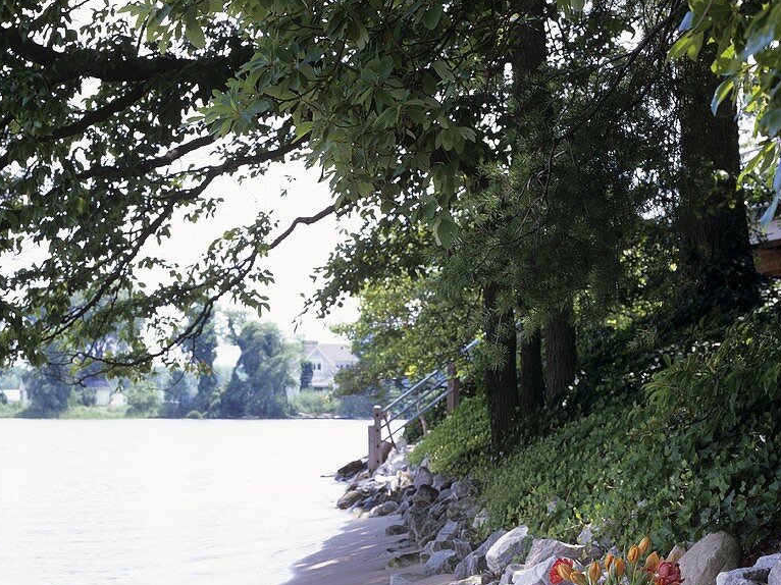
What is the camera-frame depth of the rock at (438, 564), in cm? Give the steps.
Edges: (422, 566), (458, 560)
Real size parallel to the image plane ≈ 37.1 cm
Size in the image = √((458 - 422)² + (566 - 560)²) = 36 px
Focal length ≈ 1060 px
Distance = focal length × real size / size in the image = 1060 × 37.1 / 36 = 1092.4 cm
